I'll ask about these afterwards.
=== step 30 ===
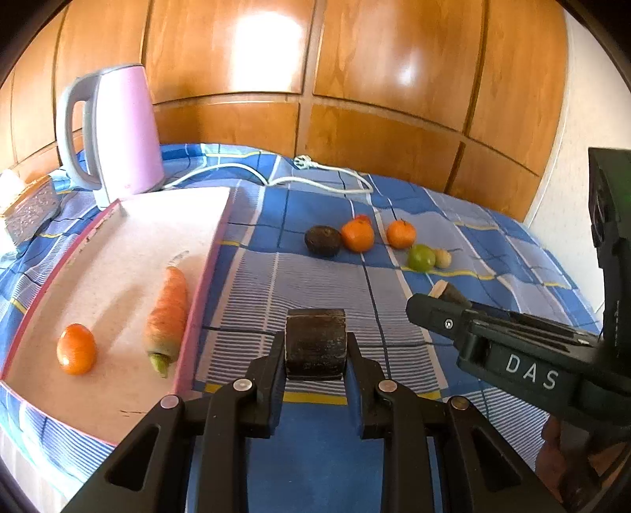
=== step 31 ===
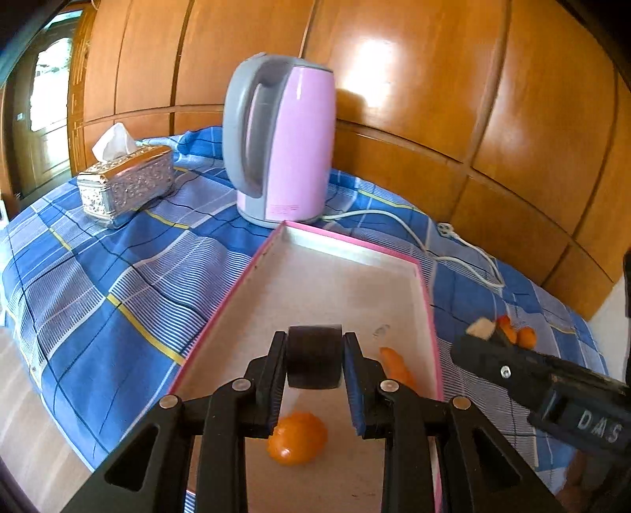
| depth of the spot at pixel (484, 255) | 17 inches |
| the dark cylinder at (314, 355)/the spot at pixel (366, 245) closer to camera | the dark cylinder at (314, 355) |
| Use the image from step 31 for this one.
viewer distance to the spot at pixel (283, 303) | 9 inches |
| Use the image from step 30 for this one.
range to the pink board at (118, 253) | 8 inches |
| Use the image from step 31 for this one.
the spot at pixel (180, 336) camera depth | 7 inches |
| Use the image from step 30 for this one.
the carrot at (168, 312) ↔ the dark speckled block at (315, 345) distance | 4 inches |
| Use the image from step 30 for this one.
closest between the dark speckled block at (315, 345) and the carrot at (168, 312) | the dark speckled block |
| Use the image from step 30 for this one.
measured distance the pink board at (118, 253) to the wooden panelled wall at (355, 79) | 20 inches |
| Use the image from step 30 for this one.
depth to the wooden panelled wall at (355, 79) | 15 inches |
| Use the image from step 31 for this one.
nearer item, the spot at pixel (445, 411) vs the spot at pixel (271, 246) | the spot at pixel (445, 411) |
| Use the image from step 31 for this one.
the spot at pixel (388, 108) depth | 15 inches |
